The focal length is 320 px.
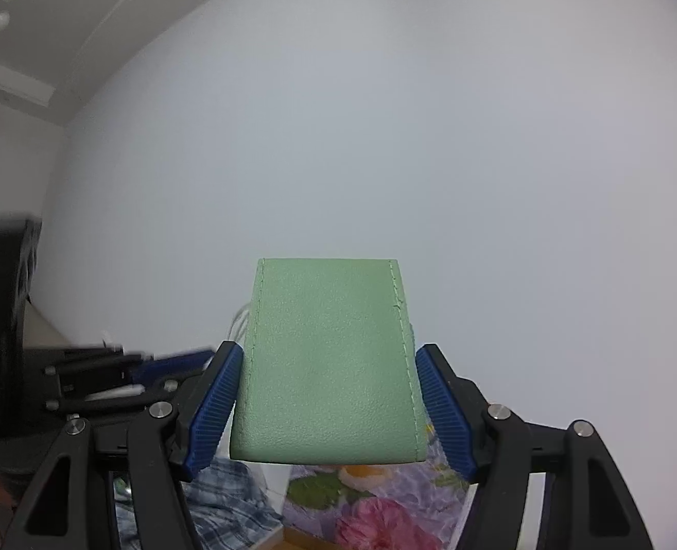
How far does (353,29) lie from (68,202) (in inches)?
71.06

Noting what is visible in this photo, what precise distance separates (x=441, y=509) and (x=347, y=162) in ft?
2.011

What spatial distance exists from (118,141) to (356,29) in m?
1.131

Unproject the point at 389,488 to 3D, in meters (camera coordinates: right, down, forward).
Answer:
(0.082, 0.330, 0.403)

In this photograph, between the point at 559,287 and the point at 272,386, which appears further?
the point at 559,287

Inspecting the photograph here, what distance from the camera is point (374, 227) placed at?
53.1 cm

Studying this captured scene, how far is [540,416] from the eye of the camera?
0.374m

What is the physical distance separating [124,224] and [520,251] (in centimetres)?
113.5

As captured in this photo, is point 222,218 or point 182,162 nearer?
point 222,218

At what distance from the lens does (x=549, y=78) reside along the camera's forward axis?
1.340 ft

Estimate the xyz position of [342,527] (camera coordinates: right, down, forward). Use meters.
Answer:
(0.012, 0.418, 0.402)

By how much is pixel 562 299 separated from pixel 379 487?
39.8 cm

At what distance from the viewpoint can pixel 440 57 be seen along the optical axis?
0.505 metres

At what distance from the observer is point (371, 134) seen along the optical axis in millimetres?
553

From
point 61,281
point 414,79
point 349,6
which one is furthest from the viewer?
point 61,281

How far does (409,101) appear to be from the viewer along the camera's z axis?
0.526 metres

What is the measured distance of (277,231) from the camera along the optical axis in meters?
0.615

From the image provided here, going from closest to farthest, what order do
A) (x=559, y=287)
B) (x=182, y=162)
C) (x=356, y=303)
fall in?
(x=356, y=303), (x=559, y=287), (x=182, y=162)

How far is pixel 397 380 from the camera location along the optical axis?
113 millimetres

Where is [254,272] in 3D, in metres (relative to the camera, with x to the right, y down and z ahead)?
(-0.171, -0.005, 0.627)

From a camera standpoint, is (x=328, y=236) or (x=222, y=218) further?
(x=222, y=218)

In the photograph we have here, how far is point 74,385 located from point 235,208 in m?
0.601

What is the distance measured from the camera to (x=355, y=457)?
9.5 cm
